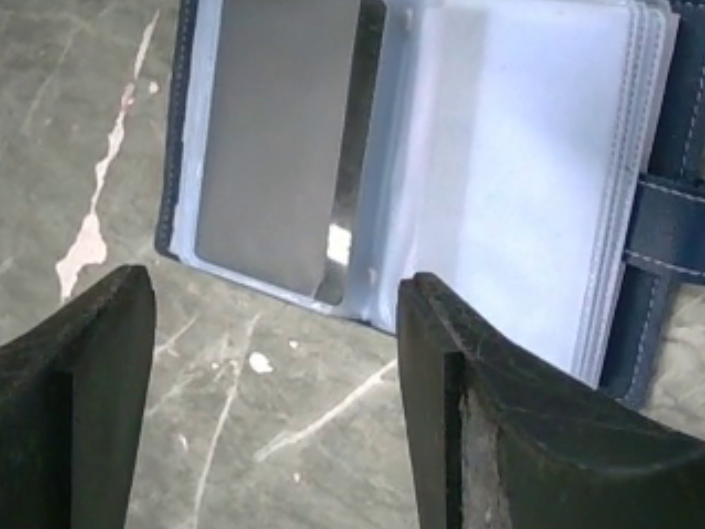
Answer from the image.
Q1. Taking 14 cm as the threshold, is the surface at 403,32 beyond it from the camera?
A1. Yes

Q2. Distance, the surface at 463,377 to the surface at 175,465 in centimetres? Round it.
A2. Approximately 23 cm

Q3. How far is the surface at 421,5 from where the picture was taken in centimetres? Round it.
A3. Approximately 22 cm

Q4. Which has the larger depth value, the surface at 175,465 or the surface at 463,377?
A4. The surface at 175,465

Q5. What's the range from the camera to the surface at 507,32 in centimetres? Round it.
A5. Approximately 21 cm

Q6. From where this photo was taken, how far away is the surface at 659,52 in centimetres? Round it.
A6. Approximately 19 cm

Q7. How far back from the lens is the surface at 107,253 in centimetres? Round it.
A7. Approximately 30 cm

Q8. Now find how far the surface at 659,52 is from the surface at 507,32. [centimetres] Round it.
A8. Approximately 4 cm

